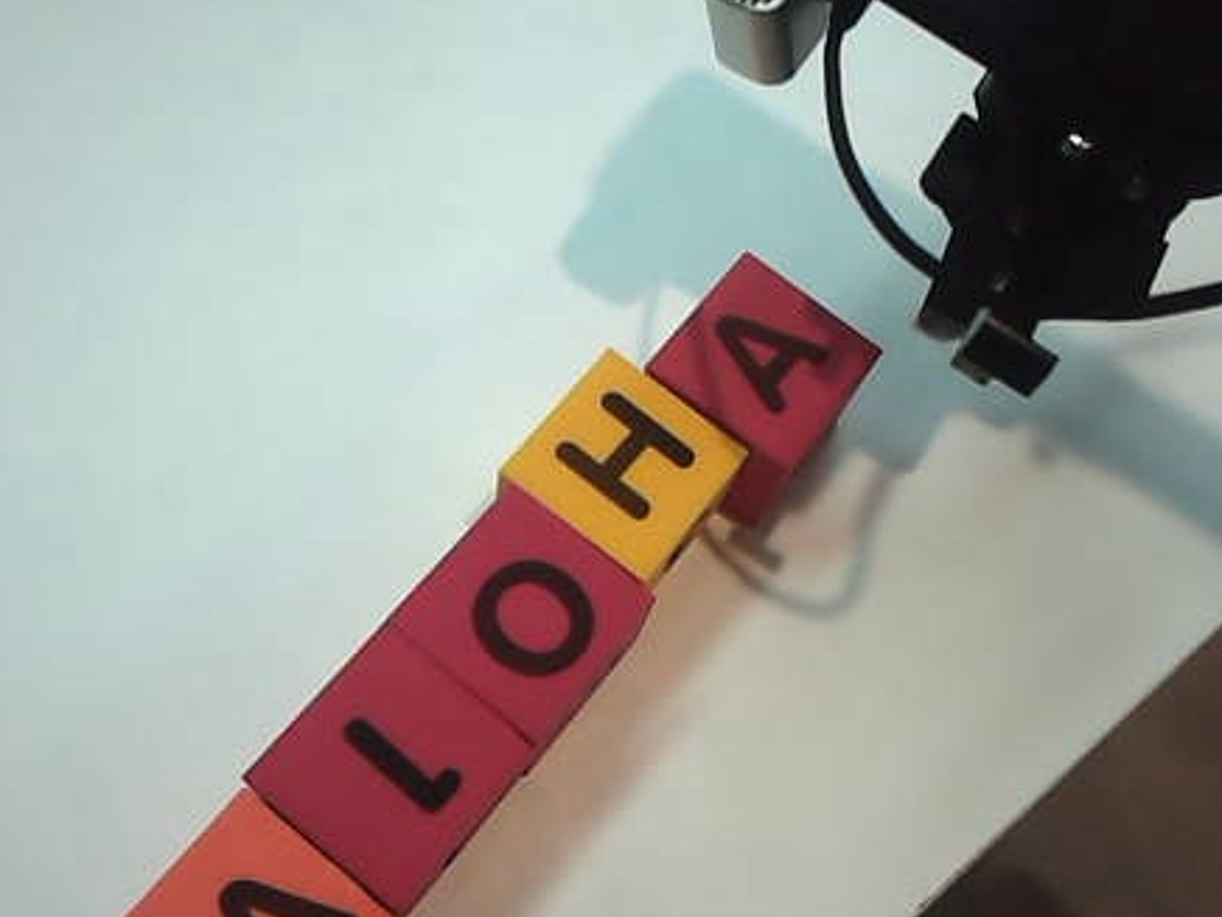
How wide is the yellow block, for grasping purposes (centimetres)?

5.2 cm

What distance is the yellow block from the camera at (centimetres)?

35.1 cm

